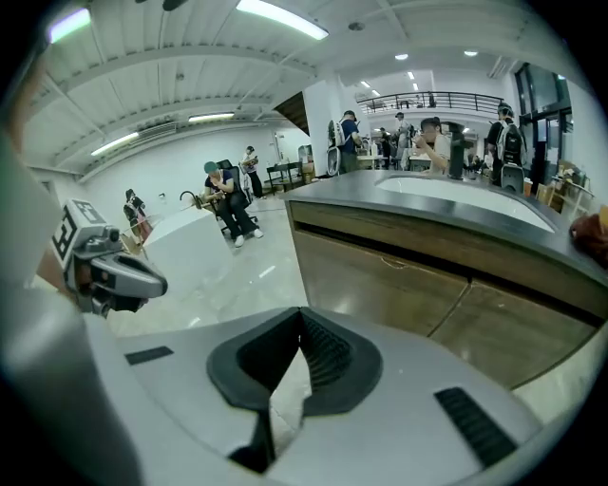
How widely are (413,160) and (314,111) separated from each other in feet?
8.579

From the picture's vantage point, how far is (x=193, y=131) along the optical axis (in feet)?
9.642

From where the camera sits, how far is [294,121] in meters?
4.186

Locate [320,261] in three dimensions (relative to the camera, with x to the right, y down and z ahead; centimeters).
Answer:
(4.6, 6.0, 35.9)

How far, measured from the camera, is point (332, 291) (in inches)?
15.24

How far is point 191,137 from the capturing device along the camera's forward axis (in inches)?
116.59

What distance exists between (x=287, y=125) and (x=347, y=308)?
6.052m

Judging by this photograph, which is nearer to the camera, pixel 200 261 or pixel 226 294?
pixel 226 294

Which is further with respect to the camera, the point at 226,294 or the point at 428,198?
the point at 226,294

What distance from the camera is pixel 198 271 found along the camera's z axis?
1.293 meters

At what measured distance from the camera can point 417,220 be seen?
163 millimetres

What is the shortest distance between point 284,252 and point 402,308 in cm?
135.2

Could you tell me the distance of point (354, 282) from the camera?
0.308m

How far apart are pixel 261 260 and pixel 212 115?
157.63 inches

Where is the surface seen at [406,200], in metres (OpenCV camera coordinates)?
(0.160, -0.057, 0.190)

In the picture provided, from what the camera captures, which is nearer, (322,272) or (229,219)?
(322,272)

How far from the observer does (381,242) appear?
0.739 ft

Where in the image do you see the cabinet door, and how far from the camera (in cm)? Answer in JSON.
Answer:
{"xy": [380, 276], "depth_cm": 25.0}
